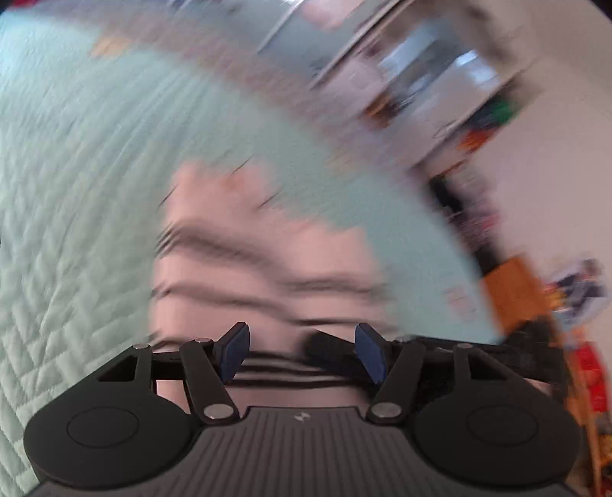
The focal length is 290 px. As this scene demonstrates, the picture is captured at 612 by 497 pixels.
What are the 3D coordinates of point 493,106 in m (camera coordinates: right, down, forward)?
(1.719, -1.350, 1.849)

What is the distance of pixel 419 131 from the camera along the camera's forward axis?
7.819ft

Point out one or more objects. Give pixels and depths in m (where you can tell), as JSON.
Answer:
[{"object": "quilt", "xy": [77, 191], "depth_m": 0.169}, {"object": "sweater", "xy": [264, 275]}]

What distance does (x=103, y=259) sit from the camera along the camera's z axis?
16.0cm

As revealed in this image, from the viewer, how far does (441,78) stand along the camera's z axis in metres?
2.303

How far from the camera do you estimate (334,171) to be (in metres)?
0.553

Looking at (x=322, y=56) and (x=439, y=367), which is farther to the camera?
(x=322, y=56)

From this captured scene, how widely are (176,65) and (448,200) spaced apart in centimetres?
172.2

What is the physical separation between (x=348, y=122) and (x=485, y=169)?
5.374ft

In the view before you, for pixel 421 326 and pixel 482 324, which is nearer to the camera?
pixel 421 326

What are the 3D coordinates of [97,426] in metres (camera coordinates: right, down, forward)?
(-0.046, 0.038, 0.043)

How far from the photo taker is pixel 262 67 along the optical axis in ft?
2.508

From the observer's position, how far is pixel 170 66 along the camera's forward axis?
0.393 metres

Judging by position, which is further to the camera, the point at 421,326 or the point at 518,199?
the point at 518,199

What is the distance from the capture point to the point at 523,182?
1603mm

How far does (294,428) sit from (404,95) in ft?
10.921

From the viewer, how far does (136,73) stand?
0.314m

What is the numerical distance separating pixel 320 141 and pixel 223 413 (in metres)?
0.646
